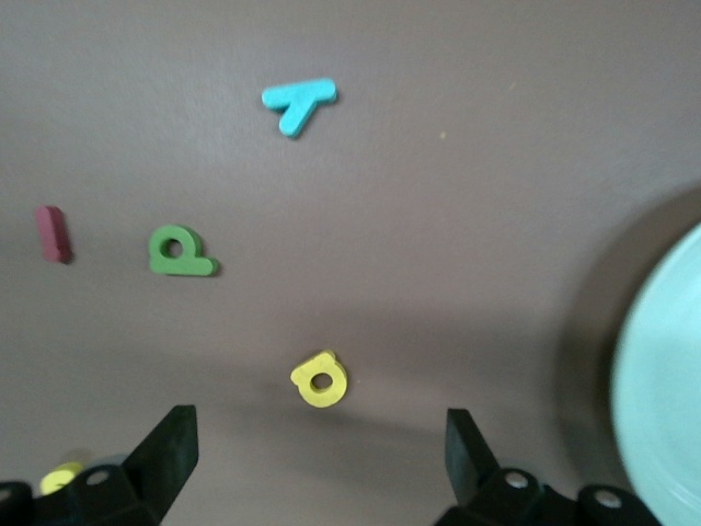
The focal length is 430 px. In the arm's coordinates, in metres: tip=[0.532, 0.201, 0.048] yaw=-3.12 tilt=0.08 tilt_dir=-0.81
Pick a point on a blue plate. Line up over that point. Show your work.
Blue plate: at (655, 380)
Where the gripper would land: (335, 378)
Gap right in the picture ~ 0.155 m
Gap up in the picture ~ -0.001 m
Picture right, in the arm's axes = (cos(yaw), sin(yaw)) = (cos(-3.12), sin(-3.12)) = (-1.000, -0.022)
Picture up, in the arm's axes = (-sin(yaw), cos(yaw)) = (0.022, -1.000)
Move = gap right * picture right + gap up * picture up = 0.155 * (-1.000, -0.022) + (-0.001) * (0.022, -1.000) = (-0.155, -0.002) m
New position = tip + move = (0.532, 0.201) + (-0.155, -0.002) = (0.377, 0.199) m
Distance to move = sqrt((-0.155)**2 + (-0.002)**2) = 0.155 m
Lined up before moving (within 0.02 m)? 0.155 >= 0.02, so no
